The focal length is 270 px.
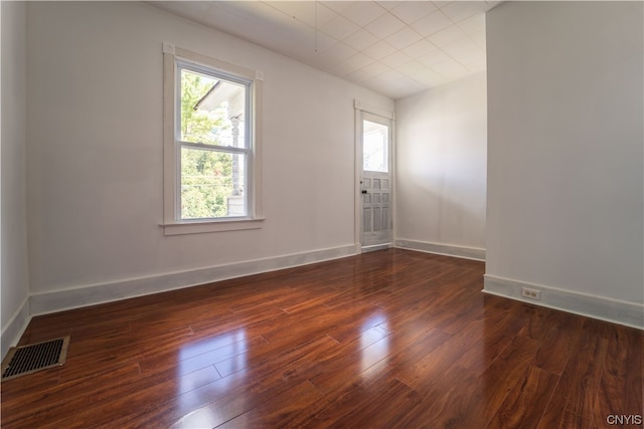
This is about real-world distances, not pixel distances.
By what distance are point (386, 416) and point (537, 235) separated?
7.39 ft

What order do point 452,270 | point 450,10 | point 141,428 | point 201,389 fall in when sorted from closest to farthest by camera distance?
point 141,428 → point 201,389 → point 450,10 → point 452,270

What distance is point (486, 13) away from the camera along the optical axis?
9.04 ft

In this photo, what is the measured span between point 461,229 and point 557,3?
298 cm

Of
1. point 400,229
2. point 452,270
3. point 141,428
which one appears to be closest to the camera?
point 141,428

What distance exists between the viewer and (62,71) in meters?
2.29

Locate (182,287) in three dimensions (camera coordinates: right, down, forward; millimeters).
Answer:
(-1494, 787, 2883)

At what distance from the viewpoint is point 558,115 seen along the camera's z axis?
7.70ft

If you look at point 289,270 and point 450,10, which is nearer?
point 450,10

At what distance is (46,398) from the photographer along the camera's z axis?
129 cm

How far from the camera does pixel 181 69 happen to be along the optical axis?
2945 mm

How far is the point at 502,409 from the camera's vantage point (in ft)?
4.01

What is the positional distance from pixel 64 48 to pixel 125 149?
0.90 metres

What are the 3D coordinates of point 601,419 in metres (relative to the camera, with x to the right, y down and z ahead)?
(1.22, 0.90, 1.17)

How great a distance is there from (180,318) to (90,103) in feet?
6.77

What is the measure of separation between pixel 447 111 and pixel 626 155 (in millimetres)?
2840

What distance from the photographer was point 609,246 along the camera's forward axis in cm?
213

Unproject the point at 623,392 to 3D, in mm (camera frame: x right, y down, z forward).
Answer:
(1491, 881, 1330)

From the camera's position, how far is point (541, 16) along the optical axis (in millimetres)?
2422

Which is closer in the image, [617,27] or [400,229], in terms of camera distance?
[617,27]

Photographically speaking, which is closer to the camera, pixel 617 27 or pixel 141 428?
pixel 141 428

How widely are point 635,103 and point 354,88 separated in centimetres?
341

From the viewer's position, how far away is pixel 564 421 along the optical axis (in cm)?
116
